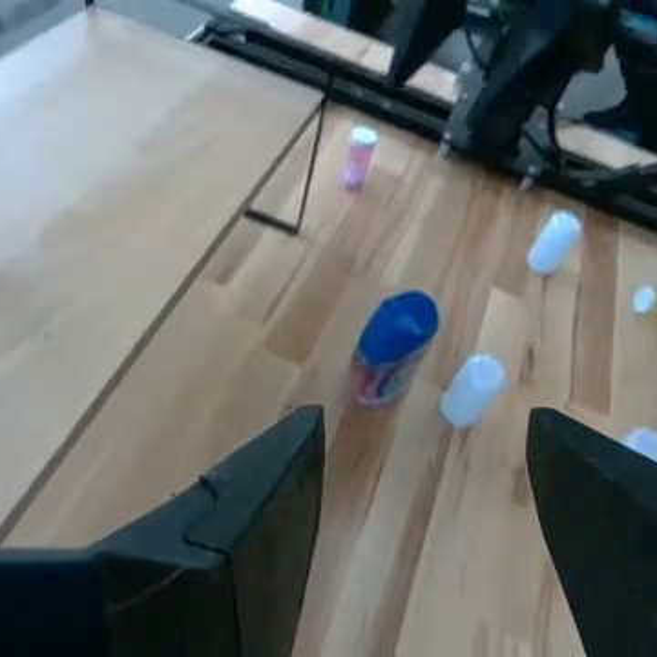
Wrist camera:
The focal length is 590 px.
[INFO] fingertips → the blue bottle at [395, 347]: 12 in
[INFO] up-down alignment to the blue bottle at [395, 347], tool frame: 4 in down
